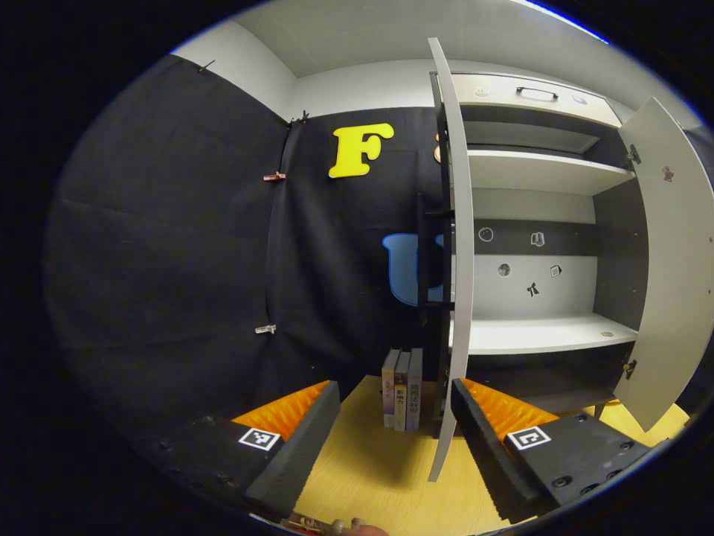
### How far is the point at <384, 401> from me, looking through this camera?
559 mm.

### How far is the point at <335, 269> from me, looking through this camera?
931 mm.

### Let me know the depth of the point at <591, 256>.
471 mm.

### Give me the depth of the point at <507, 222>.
594 mm.

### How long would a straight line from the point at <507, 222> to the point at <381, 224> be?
481 mm.

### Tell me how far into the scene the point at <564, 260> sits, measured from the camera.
519 mm.

